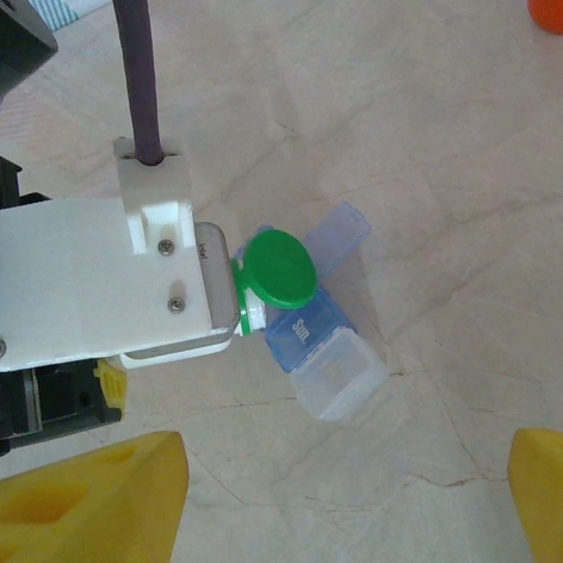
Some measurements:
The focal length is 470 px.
> Distance, the orange container at (558, 11) to the green cap at (278, 265), in inches? Number only.
7.7
> Distance of the orange container at (558, 11) from the lens, in inches? Number only.
9.4
> Judging by the image, how wide do you think the green cap at (278, 265) is, in inches? Number only.
1.4
> So how far away from us is the green cap at (278, 265) in this picture, in inches? Number only.
8.0
